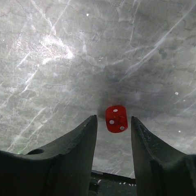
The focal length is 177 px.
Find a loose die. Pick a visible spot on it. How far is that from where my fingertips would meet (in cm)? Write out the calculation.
Where the fingertips would meet: at (113, 119), depth ~ 14.9 cm
Loose die: at (116, 118), depth ~ 14.7 cm
Ahead = object depth - fingertip depth = 14.7 - 14.9 = -0.2 cm
Right of the fingertips ~ 0.3 cm
Down from the fingertips ~ -0.1 cm
Total distance = sqrt(ahead**2 + right**2 + down**2) = sqrt((-0.2)**2 + 0.3**2 + (-0.1)**2) = 0.4 cm
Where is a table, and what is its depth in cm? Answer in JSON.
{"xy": [30, 61], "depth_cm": 13.2}
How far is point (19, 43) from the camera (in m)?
0.125
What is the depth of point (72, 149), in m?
0.077
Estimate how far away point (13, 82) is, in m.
0.139
